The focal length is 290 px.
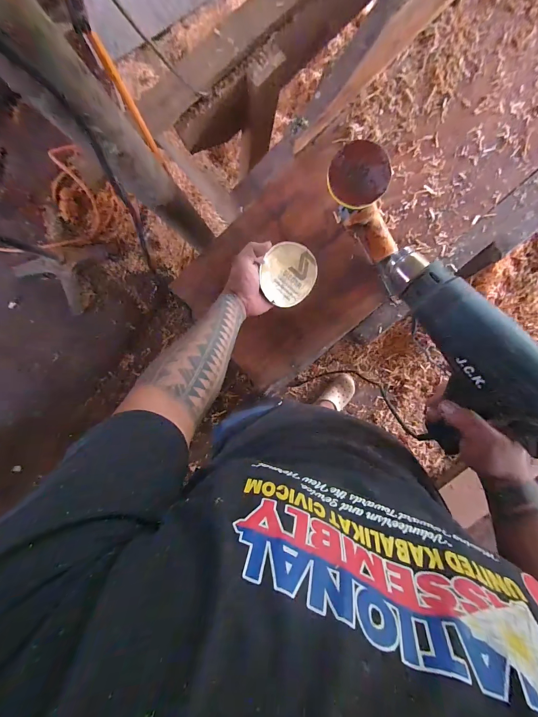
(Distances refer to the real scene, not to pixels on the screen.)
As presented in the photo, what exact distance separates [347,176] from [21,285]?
4.719ft

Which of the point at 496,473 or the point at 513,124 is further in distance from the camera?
the point at 513,124

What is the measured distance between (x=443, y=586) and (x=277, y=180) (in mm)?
683

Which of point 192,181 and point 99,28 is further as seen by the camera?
point 192,181

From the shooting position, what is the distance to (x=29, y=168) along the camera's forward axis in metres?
1.315

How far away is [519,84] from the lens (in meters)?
0.570

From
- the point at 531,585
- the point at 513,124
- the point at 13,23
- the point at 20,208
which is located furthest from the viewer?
the point at 20,208

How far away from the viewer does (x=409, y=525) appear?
225 mm

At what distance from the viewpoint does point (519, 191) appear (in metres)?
0.586

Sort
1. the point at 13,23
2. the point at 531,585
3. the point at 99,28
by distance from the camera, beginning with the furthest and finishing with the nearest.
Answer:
the point at 99,28 → the point at 13,23 → the point at 531,585

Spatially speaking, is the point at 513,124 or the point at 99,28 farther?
the point at 99,28

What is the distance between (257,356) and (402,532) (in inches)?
18.55

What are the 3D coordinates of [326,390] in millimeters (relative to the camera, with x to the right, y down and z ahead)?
(257, 143, 1315)

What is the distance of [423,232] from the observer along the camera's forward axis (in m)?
0.603

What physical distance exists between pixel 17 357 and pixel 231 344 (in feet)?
4.149

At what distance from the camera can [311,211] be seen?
621 mm

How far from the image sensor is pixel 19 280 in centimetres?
125.3

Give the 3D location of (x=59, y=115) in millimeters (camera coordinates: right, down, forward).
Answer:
(-281, -327, 392)

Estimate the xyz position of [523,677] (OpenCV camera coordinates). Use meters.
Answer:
(0.130, 0.163, 0.149)

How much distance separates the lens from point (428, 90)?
0.584m

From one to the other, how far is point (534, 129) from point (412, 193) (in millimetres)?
256

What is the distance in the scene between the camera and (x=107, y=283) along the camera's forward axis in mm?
1292

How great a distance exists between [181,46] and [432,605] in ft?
3.389
